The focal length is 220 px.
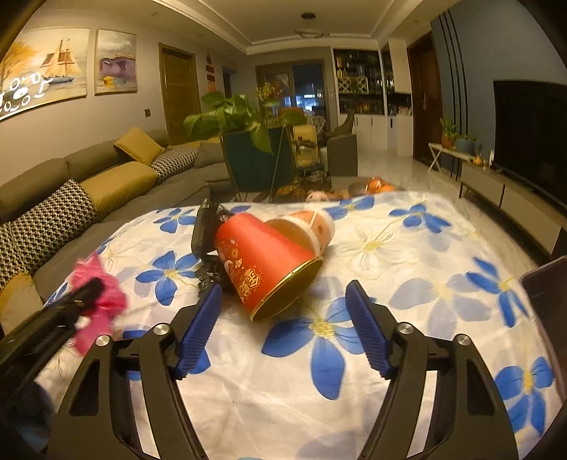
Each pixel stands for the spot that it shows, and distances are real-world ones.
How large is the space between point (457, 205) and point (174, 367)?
2.234 metres

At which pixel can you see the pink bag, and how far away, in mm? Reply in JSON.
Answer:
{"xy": [103, 301], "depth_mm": 138}

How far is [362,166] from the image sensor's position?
2887 millimetres

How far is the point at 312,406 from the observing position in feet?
0.363

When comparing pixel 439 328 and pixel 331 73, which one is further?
pixel 331 73

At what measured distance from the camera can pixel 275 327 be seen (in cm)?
17.7

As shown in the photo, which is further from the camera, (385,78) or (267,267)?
(385,78)

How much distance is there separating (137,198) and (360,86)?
4539 millimetres

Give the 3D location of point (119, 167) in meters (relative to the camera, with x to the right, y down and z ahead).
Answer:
(-1.241, -0.488, 1.273)

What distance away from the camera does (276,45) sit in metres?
3.367

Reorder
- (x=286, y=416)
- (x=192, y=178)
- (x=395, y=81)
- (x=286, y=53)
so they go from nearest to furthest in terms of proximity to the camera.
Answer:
(x=286, y=416) → (x=192, y=178) → (x=395, y=81) → (x=286, y=53)

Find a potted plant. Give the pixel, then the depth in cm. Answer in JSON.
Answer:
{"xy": [241, 117], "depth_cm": 41.0}

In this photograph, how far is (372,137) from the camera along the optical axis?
403.7cm

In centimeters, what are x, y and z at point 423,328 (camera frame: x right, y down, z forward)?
(10.9, 7.5, 13.2)

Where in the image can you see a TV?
[532,134]

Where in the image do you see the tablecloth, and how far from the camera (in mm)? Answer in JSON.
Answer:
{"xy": [425, 318], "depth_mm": 138}

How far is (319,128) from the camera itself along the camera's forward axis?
9.971ft

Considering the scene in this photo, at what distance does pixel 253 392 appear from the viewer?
0.125m

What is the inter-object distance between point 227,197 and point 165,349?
1.502 metres

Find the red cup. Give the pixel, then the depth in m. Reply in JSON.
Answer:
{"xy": [262, 265], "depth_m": 0.164}

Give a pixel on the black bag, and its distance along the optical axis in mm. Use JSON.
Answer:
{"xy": [207, 226], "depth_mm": 242}

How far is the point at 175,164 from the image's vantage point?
1.697m

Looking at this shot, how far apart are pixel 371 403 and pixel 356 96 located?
4.953m
